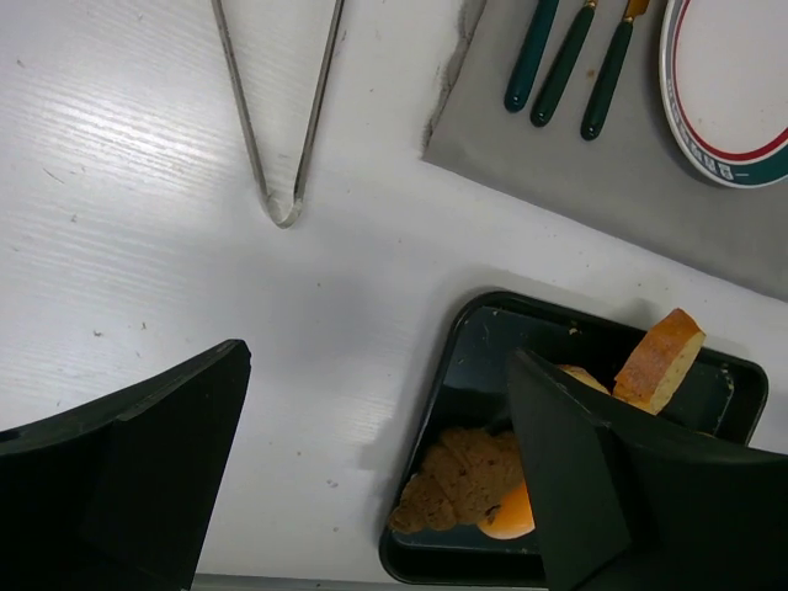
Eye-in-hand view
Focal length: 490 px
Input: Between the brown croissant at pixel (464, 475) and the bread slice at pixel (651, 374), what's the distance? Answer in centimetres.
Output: Somewhere around 15.2 centimeters.
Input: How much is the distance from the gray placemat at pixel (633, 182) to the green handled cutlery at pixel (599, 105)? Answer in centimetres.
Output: My estimate is 6.8 centimeters.
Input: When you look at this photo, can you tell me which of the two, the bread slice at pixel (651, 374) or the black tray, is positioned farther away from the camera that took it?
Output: My answer is the black tray.
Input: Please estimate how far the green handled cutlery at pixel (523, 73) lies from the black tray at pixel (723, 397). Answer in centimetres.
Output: They're about 36.8 centimeters apart.
